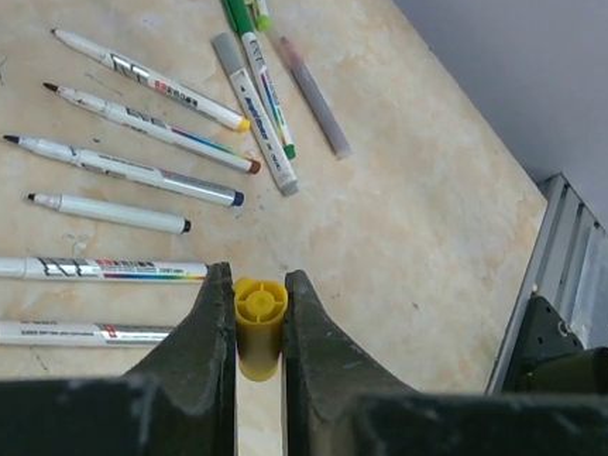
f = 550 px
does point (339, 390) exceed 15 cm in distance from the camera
no
